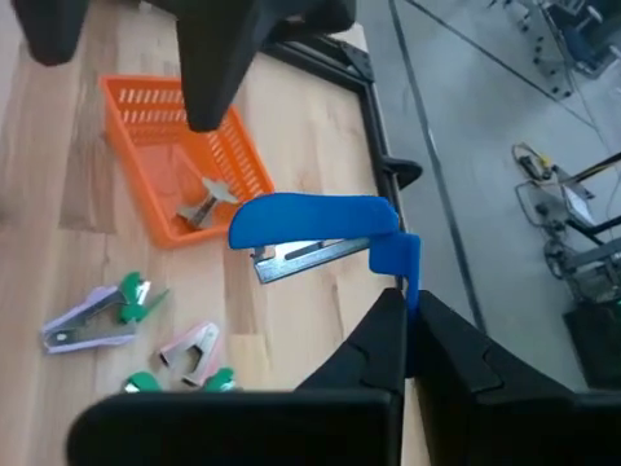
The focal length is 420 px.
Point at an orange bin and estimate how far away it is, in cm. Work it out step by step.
Location: (170, 155)
Opposite edges: (153, 77), (223, 235)
Size in the image = √((223 − 153)² + (235 − 77)²) = 173 px
True size ≈ 15.5 cm
Distance = focal length × true size ÷ size in the image = 420 × 15.5 ÷ 173 = 37.6 cm
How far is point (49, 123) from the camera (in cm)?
35.0
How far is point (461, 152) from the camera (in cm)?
271.5
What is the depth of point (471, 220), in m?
2.443
